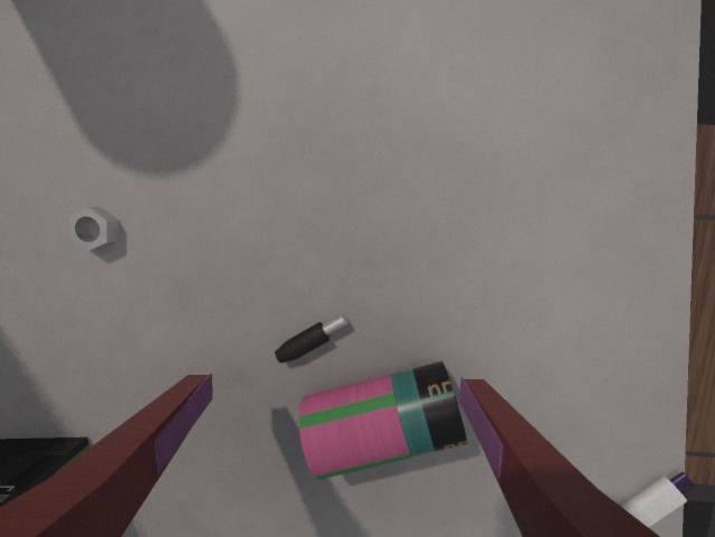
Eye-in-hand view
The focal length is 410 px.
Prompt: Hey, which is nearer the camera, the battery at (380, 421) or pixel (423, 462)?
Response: The battery at (380, 421)

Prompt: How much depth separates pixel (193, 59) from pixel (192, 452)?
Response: 2.6 centimeters

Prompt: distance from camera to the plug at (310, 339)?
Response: 17.3 centimeters

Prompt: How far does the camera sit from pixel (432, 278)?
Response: 17.6 centimeters

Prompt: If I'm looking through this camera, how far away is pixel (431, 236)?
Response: 17.3 centimeters

